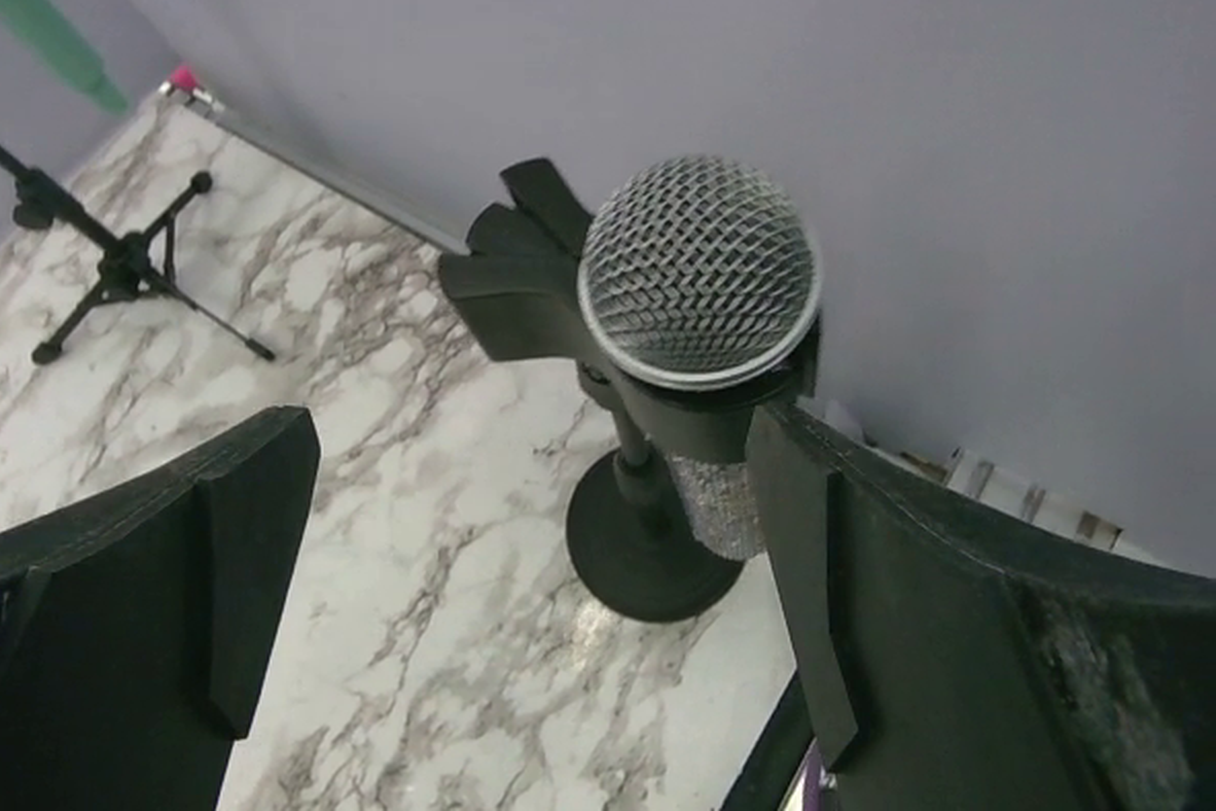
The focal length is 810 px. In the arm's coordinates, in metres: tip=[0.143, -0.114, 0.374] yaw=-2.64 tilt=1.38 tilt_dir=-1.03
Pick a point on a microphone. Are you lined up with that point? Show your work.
Microphone: pixel (702, 270)
Spot straight below the gripper: (669, 658)
Error right in the picture ≈ 0.034 m
Error up in the picture ≈ 0.031 m
Picture right, in the arm's axes = (cos(yaw), sin(yaw)) = (cos(-2.64), sin(-2.64)) = (-0.877, -0.481)
Picture up, in the arm's axes = (-sin(yaw), cos(yaw)) = (0.481, -0.877)
Move = error right × picture right + error up × picture up = 0.034 × (-0.877, -0.481) + 0.031 × (0.481, -0.877) = (-0.015, -0.044) m
Target = tip + move = (0.143, -0.114) + (-0.015, -0.044) = (0.128, -0.158) m
Distance to move = √((-0.015)² + (-0.044)²) = 0.046 m
Lined up (within 0.02 m)? 0.046 ≥ 0.02, so no
